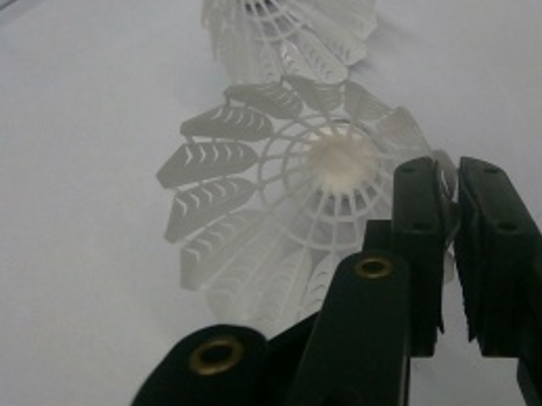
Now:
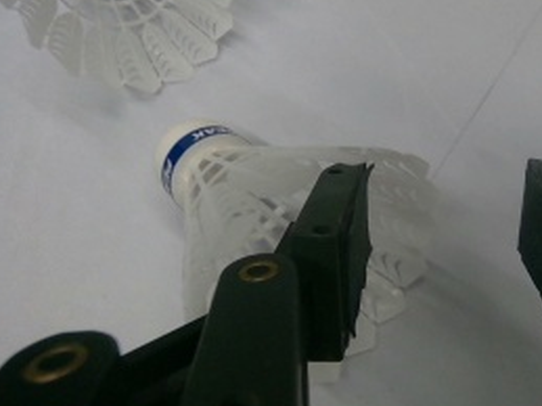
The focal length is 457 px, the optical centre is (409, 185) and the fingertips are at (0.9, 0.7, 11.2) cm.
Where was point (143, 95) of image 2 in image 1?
[277, 107]
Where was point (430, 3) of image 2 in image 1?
[539, 57]
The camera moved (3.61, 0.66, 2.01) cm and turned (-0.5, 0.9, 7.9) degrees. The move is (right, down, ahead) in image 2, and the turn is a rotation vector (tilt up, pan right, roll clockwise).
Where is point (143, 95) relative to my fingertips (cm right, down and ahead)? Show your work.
Match in image 1: (277, 107)
Lens distortion: small
Corrected for the turn = (277, 107) rotated by (0.5, -0.9, -7.9) degrees = (259, 122)
Shift in x = 259 - 143 = 116 px
Pixels from centre = 259 - 409 = -150 px
Depth = (focal length * move right - pixels from centre * move ahead) / shift = (457 * 3.61 - (-150) * 2.01) / 116 = (1649.77 - (-301.5)) / 116 = 1951.27 / 116 = 16.8 cm
Right of the camera: about -9.9 cm
Down from the camera: about -3.4 cm
From the fingertips = (right, down, depth) - fingertips = (-9.9, -3.4, 16.8) - (0.9, 0.7, 11.2) = (-10.8, -4.1, 5.6) cm
Between the fingers? no
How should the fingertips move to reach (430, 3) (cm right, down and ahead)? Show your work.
Match in image 1: (539, 57)
Lens distortion: small
Corrected for the turn = (539, 57) rotated by (0.5, -0.9, -7.9) degrees = (513, 37)
Shift in x = 513 - 430 = 83 px
Pixels from centre = 513 - 409 = 104 px
Depth = (focal length * move right - pixels from centre * move ahead) / shift = (457 * 3.61 - 104 * 2.01) / 83 = (1649.77 - 209.04) / 83 = 1440.73 / 83 = 17.4 cm
Right of the camera = (x - centre x) * depth / focal length = (430 - 409) * 17.4 / 457 = 0.8 cm
Down from the camera = (y - centre y) * depth / focal length = (3 - 185) * 17.4 / 457 = -6.9 cm
From the fingertips = (right, down, depth) - fingertips = (0.8, -6.9, 17.4) - (0.9, 0.7, 11.2) = (-0.1, -7.6, 6.2) cm
Between the fingers? no
